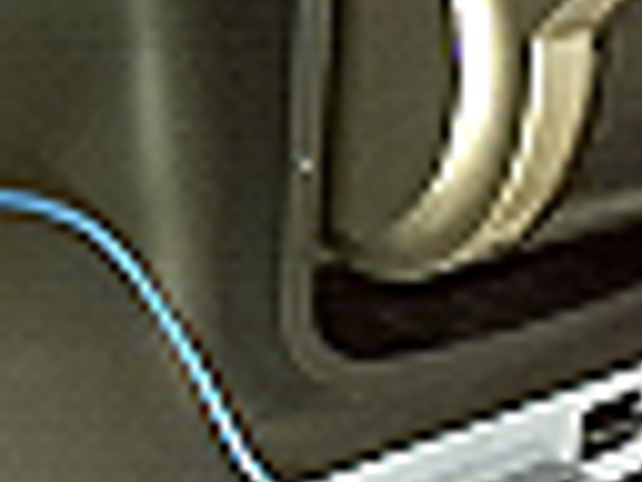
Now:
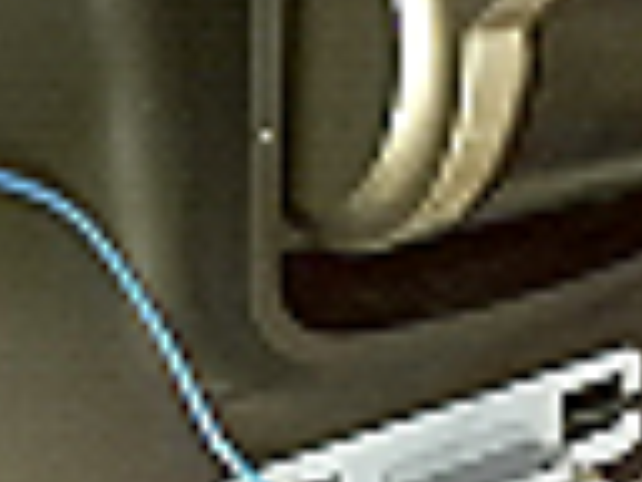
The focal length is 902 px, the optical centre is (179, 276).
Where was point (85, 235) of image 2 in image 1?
[116, 261]
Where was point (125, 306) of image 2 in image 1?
[155, 330]
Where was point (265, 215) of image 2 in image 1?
[302, 241]
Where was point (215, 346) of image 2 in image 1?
[245, 368]
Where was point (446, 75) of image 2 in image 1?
[508, 93]
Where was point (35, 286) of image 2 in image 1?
[64, 313]
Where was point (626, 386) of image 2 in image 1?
out of view
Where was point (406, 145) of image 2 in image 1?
[461, 177]
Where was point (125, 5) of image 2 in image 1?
[162, 24]
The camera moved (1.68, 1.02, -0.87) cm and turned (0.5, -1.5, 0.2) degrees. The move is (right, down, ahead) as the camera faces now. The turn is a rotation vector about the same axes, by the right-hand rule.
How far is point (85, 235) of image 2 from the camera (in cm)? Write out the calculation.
In image 1: (116, 261)
Lens distortion: small
Corrected for the turn = (116, 261) rotated by (-0.5, 1.5, -0.2) degrees = (140, 269)
Disparity in x = 140 - 85 = 55 px
Pixels from centre = 140 - 179 = -39 px
Depth = (focal length * move right - pixels from centre * move ahead) / disparity = (902 * 1.68 - (-39) * (-0.87)) / 55 = (1515.36 - 33.93) / 55 = 1481.43 / 55 = 26.9 cm
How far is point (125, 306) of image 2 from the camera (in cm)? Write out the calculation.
In image 1: (155, 330)
Lens distortion: small
Corrected for the turn = (155, 330) rotated by (-0.5, 1.5, -0.2) degrees = (179, 338)
Disparity in x = 179 - 125 = 54 px
Pixels from centre = 179 - 179 = 0 px
Depth = (focal length * move right - pixels from centre * move ahead) / disparity = (902 * 1.68 - 0 * (-0.87)) / 54 = (1515.36 - 0) / 54 = 1515.36 / 54 = 28.1 cm
